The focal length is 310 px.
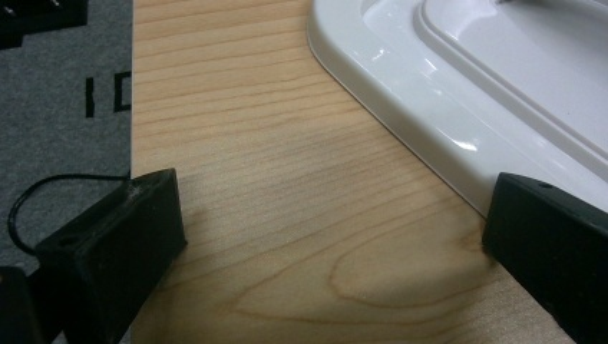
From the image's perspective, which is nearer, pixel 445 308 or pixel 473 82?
pixel 445 308

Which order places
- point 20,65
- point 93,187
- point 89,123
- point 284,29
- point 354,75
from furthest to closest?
point 20,65 > point 89,123 > point 93,187 > point 284,29 > point 354,75

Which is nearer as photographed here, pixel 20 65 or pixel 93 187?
pixel 93 187

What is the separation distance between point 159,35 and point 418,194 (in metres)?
0.13

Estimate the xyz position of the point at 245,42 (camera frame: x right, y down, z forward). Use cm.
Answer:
(-2.5, -5.7, 13.5)

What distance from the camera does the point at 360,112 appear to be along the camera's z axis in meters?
0.12

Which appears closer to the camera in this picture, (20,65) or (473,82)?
(473,82)

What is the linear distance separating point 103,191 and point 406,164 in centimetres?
85.1

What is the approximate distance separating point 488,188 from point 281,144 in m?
0.07

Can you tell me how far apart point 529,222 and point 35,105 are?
1.18 metres

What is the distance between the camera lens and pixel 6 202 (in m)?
0.76

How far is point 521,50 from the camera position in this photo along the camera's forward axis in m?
0.13

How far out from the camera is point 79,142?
831mm

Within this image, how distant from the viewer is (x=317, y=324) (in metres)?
0.09

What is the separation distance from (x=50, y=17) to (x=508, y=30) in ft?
4.49

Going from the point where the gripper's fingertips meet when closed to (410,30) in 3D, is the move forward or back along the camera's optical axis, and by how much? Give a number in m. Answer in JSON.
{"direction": "forward", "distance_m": 0.019}

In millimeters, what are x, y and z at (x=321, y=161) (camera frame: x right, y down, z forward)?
(6, -4, 111)

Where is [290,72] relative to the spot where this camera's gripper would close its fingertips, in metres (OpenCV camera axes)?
(-0.015, -0.049, 0.014)

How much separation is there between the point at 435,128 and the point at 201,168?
0.08 meters

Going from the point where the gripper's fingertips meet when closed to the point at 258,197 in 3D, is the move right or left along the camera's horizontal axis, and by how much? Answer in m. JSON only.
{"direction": "left", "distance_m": 0.025}

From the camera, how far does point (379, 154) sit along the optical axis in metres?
0.11

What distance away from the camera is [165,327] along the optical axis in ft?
0.29

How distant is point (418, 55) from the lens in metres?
0.13

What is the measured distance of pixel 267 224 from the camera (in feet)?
0.33

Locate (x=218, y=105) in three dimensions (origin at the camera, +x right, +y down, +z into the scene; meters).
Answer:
(-0.033, -0.026, 0.121)

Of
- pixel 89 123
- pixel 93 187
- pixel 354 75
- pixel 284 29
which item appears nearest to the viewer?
pixel 354 75

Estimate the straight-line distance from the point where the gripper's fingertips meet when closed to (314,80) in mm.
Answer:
46
